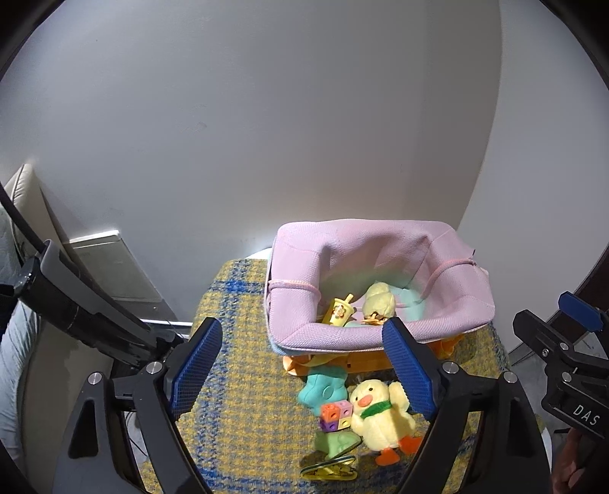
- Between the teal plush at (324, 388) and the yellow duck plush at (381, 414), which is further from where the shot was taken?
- the teal plush
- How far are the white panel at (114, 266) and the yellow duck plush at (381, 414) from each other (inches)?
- about 31.4 in
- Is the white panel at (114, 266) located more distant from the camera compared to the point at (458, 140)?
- yes
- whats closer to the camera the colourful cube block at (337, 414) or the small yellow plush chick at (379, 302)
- the colourful cube block
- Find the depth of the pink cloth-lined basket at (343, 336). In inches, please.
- about 8.9 in
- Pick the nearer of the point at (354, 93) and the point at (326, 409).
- the point at (326, 409)
